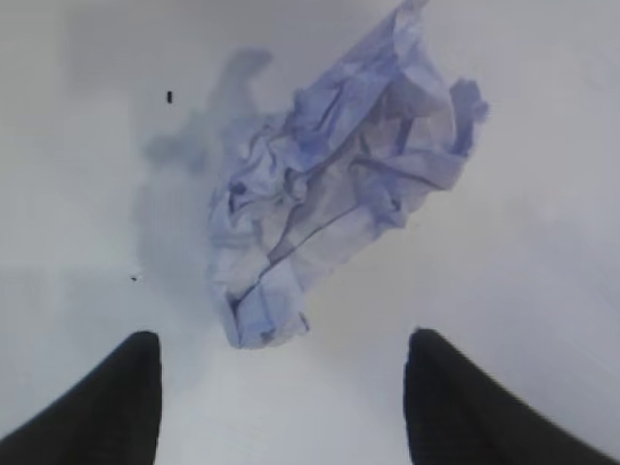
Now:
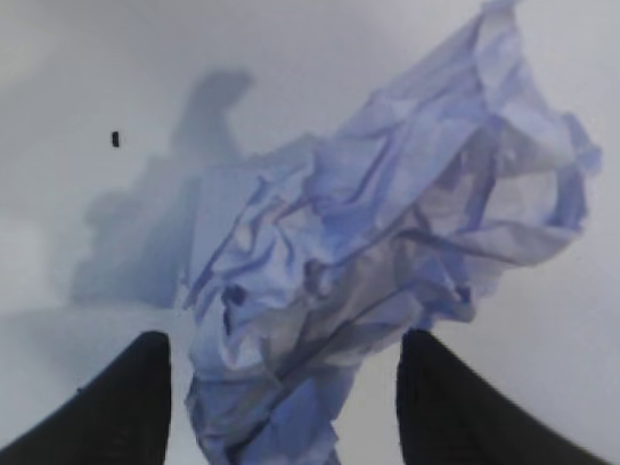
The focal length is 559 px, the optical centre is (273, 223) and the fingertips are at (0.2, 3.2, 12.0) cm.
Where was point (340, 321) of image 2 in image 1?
[314, 225]
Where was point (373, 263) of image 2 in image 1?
[334, 180]
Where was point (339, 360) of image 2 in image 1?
[313, 259]
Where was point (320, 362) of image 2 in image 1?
[298, 253]
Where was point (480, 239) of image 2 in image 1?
[403, 162]
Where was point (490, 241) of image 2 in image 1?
[410, 163]
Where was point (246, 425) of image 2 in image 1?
[243, 285]
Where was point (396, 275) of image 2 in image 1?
[354, 194]
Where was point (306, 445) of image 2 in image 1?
[282, 304]
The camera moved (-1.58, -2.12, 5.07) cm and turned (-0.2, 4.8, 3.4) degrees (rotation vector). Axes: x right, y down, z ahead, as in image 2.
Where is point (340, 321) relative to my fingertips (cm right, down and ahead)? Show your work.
Same point in image 1: (314, 225)
Lens distortion: small
Corrected for the turn = (314, 225) rotated by (0.2, -4.8, -3.4) degrees = (267, 222)
Disparity in y = 222 − 321 = -99 px
Pixels from centre = 222 − 223 = -1 px
Depth = (focal length × move down − pixels from centre × move ahead) / disparity = (559 × (-2.12) − (-1) × 5.07) / (-99) = (-1185.08 − (-5.07)) / (-99) = -1180.01 / (-99) = 11.9 cm
Right of the camera = (x − centre x) × depth / focal length = (340 − 273) × 11.9 / 559 = 1.4 cm
Down from the camera = (y − centre y) × depth / focal length = (321 − 223) × 11.9 / 559 = 2.1 cm
Offset = (right, down, depth) − fingertips = (1.4, 2.1, 11.9) − (0.2, 3.2, 12.0) = (1.2, -1.1, -0.1) cm
Between the fingers? maybe
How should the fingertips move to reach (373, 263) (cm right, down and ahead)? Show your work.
Same point in image 1: (334, 180)
Lens distortion: small
Corrected for the turn = (334, 180) rotated by (0.2, -4.8, -3.4) degrees = (284, 176)
Disparity in x = 284 − 373 = -89 px
Pixels from centre = 284 − 273 = 11 px
Depth = (focal length × move right − pixels from centre × move ahead) / disparity = (559 × (-1.58) − 11 × 5.07) / (-89) = (-883.22 − 55.77) / (-89) = -938.99 / (-89) = 10.6 cm
Right of the camera = (x − centre x) × depth / focal length = (373 − 273) × 10.6 / 559 = 1.9 cm
Down from the camera = (y − centre y) × depth / focal length = (263 − 223) × 10.6 / 559 = 0.8 cm
Offset = (right, down, depth) − fingertips = (1.9, 0.8, 10.6) − (0.2, 3.2, 12.0) = (1.7, -2.4, -1.4) cm
Between the fingers? no
